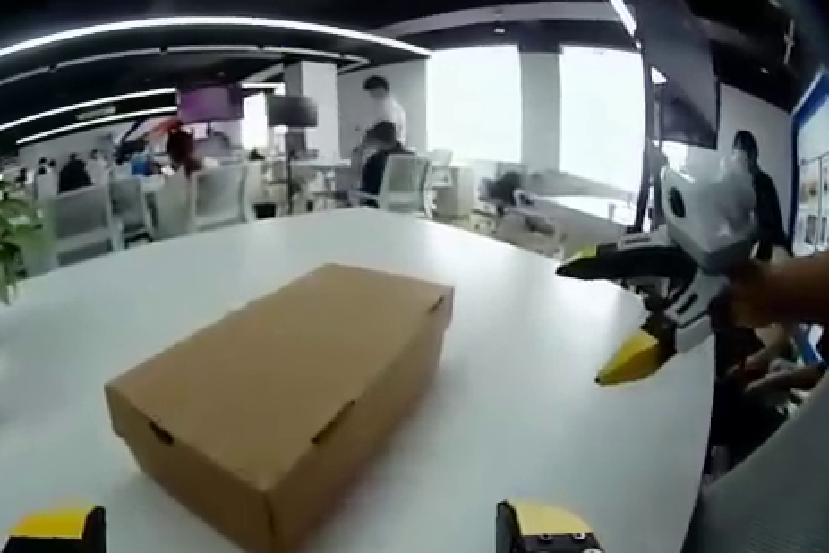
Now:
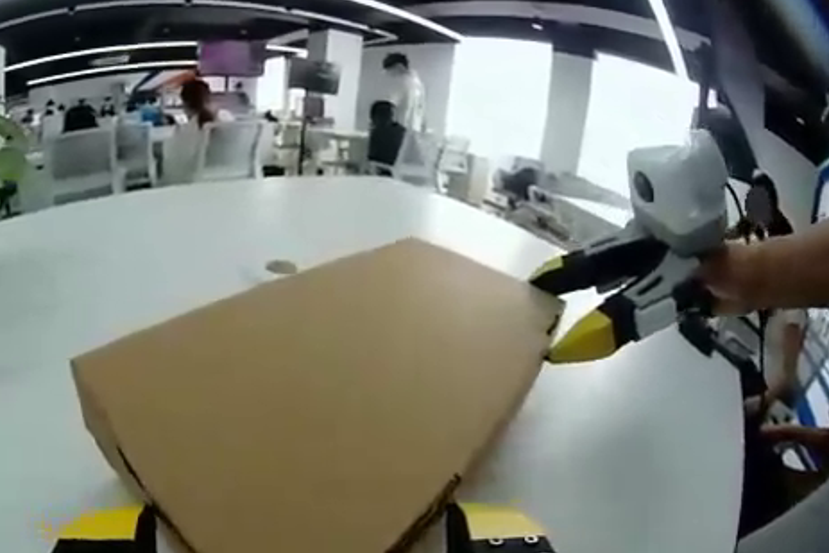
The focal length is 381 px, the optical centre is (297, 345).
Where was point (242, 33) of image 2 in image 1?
[220, 74]
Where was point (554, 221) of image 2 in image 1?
[541, 220]
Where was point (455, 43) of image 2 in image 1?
[425, 59]
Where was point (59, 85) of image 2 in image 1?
[49, 141]
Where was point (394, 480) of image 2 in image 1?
[295, 428]
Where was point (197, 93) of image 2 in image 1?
[181, 145]
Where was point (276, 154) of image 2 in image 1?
[267, 191]
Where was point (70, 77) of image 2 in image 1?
[58, 133]
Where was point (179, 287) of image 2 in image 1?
[177, 329]
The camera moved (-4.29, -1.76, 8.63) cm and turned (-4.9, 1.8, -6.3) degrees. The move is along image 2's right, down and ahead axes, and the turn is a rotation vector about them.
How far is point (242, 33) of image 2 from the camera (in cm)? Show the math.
Same point in image 1: (220, 74)
Lens distortion: too large to triangulate
Depth by eye ~ 495.3 cm
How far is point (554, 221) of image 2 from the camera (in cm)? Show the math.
Same point in image 1: (541, 220)
Lens distortion: too large to triangulate
Depth by eye ~ 316.1 cm
